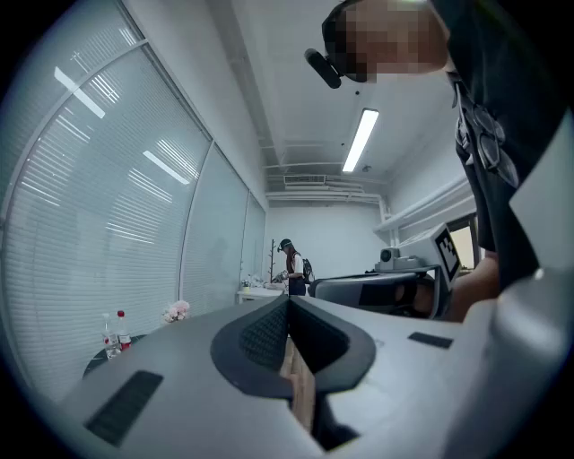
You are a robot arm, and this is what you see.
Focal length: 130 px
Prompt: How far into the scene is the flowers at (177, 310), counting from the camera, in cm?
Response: 45.4 cm

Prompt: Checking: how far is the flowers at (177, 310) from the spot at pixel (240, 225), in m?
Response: 1.532 m

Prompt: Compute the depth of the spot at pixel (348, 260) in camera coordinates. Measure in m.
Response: 2.960 m

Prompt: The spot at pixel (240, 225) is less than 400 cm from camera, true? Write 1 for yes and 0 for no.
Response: 1

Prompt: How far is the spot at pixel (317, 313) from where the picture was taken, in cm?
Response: 7.9 cm

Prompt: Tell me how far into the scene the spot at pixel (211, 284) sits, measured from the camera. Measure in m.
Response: 1.220 m

